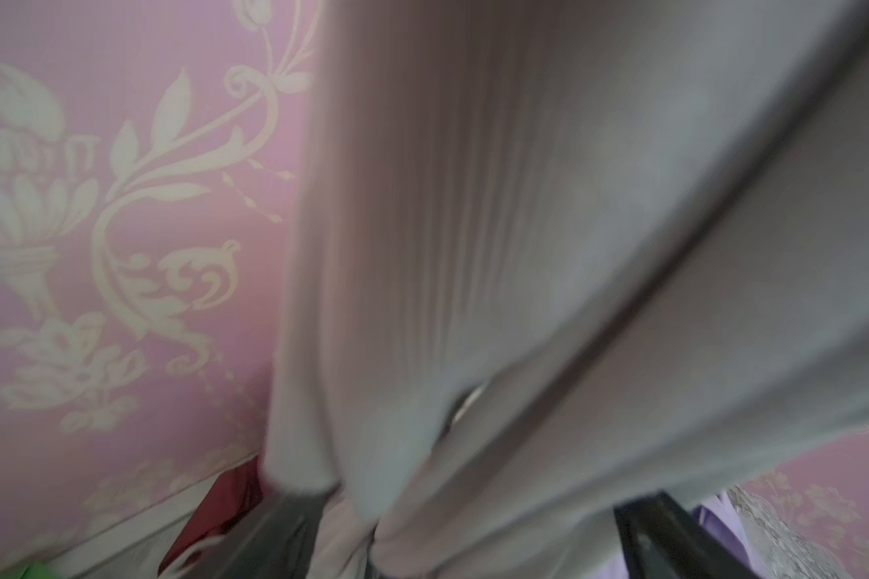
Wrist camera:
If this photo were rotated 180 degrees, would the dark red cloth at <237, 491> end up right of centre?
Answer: yes
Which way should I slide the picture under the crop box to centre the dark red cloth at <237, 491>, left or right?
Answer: right
